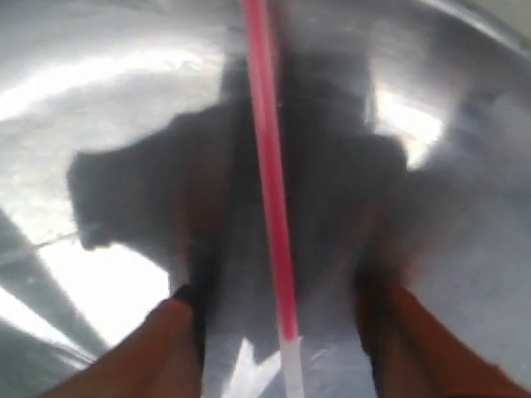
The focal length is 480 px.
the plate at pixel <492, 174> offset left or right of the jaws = 4cm to the right
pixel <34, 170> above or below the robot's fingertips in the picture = above
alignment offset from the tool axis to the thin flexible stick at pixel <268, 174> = 1cm to the left; 4cm up
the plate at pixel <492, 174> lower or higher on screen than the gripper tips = higher
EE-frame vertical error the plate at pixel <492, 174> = 4cm up
